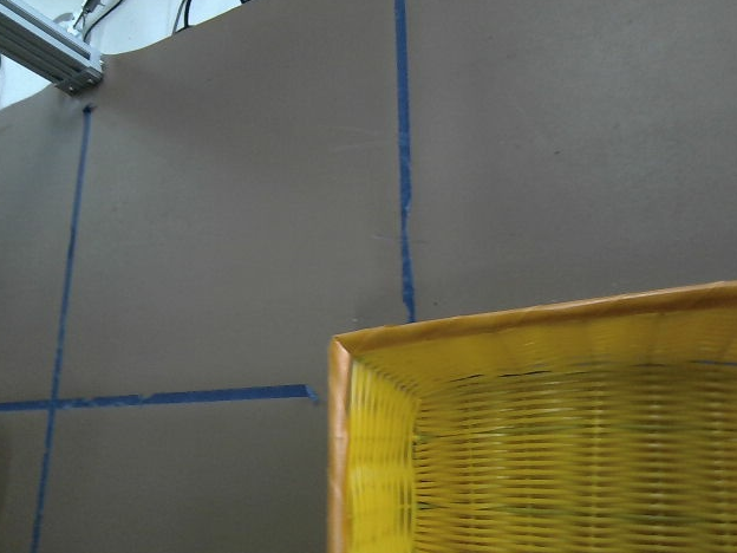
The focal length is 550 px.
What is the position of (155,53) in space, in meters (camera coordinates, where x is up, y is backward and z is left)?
(0.253, -0.620, 0.243)

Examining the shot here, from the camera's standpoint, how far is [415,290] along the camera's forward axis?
1.361 feet

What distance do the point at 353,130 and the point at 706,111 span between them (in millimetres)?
262

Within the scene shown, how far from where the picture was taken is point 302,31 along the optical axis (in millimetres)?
526

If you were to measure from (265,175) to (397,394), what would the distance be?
250 mm

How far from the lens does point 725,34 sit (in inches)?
14.08

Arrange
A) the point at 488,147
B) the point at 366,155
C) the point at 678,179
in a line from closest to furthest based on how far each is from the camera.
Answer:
the point at 678,179 → the point at 488,147 → the point at 366,155

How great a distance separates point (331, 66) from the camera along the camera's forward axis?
50.1 cm

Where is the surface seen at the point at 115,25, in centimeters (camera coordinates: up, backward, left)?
(40.4, -87.3, 40.7)

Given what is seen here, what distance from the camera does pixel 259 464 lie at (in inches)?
17.31

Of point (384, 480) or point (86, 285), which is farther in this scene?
point (86, 285)

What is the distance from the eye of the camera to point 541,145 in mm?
397

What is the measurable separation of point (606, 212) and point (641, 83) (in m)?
0.09

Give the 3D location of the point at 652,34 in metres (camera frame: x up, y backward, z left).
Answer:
(0.168, -0.379, -0.197)

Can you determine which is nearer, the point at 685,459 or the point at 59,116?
the point at 685,459

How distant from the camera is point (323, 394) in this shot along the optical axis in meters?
0.43

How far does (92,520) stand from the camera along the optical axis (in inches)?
19.88

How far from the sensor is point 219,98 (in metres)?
0.56

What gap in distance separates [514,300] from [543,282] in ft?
0.08

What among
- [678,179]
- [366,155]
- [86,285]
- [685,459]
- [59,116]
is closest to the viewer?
[685,459]

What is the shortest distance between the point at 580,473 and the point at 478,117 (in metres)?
0.26

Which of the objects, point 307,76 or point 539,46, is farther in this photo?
point 307,76

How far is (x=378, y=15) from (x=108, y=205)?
1.148ft
